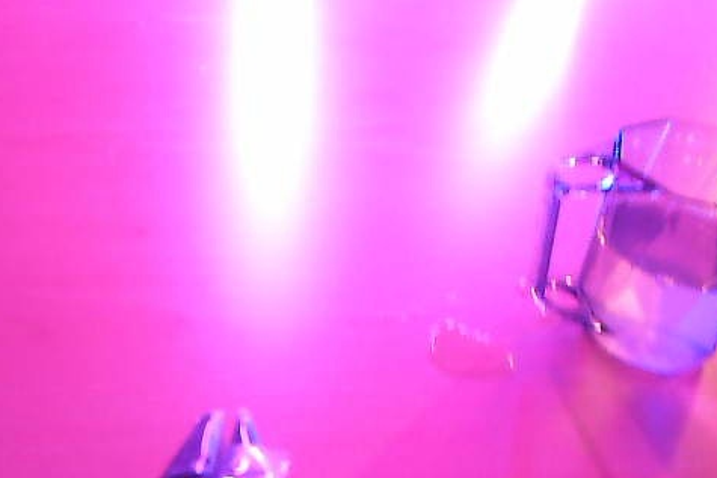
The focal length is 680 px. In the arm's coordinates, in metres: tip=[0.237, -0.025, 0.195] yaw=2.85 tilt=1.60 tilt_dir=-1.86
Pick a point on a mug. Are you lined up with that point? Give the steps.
Mug: at (666, 248)
Spot straight below the gripper: below the picture
Gap right in the picture ~ 0.168 m
Gap up in the picture ~ 0.183 m
Picture right, in the arm's axes = (cos(yaw), sin(yaw)) = (cos(2.85), sin(2.85)) = (-0.958, 0.287)
Picture up, in the arm's axes = (-sin(yaw), cos(yaw)) = (-0.287, -0.958)
Move = gap right * picture right + gap up * picture up = 0.168 * (-0.958, 0.287) + 0.183 * (-0.287, -0.958) = (-0.213, -0.127) m
Target = tip + move = (0.237, -0.025) + (-0.213, -0.127) = (0.024, -0.152) m
Distance to move = sqrt((-0.213)**2 + (-0.127)**2) = 0.248 m
Lined up (within 0.02 m)? 0.248 >= 0.02, so no
